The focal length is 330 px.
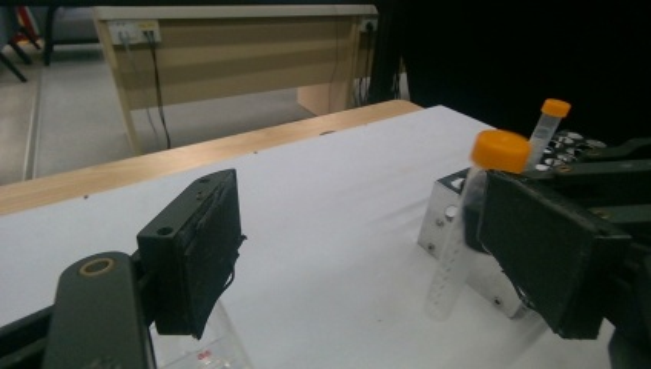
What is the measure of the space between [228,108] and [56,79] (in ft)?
5.300

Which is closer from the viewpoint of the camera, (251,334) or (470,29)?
(251,334)

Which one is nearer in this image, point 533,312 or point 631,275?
point 631,275

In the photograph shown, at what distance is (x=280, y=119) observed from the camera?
221.1 cm

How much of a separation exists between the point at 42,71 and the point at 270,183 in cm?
357.1

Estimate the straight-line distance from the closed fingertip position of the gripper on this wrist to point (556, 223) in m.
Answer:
0.058

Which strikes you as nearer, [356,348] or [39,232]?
[356,348]

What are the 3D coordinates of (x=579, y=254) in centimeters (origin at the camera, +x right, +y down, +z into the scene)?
(5.1, 1.4, 6.6)

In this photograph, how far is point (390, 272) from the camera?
0.971ft

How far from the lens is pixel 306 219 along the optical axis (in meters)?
0.350

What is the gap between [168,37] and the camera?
4.401ft

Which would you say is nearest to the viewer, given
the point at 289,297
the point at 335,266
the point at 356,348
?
the point at 356,348

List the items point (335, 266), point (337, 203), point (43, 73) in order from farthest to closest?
point (43, 73)
point (337, 203)
point (335, 266)

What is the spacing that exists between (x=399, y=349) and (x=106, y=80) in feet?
10.743

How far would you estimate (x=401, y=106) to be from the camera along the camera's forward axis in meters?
0.698

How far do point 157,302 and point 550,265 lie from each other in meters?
0.085

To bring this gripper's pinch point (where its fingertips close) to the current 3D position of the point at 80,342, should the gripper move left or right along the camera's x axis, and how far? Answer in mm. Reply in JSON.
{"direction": "left", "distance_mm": 43}

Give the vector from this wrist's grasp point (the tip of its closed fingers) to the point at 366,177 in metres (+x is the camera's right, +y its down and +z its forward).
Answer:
(0.042, -0.016, 0.309)

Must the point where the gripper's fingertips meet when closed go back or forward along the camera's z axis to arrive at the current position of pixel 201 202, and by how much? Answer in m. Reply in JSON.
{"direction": "back", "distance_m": 0.036}

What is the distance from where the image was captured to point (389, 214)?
365mm

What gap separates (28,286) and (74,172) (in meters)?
0.208

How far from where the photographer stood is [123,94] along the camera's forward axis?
1.366 metres

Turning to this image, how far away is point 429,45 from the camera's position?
138.1 centimetres

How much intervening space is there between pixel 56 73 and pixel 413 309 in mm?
3686

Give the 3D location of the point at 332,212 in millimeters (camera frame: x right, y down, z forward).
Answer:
(8, 31, 360)

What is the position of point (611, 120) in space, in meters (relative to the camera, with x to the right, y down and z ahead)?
(0.786, -0.174, 0.906)

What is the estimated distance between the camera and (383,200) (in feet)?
1.265
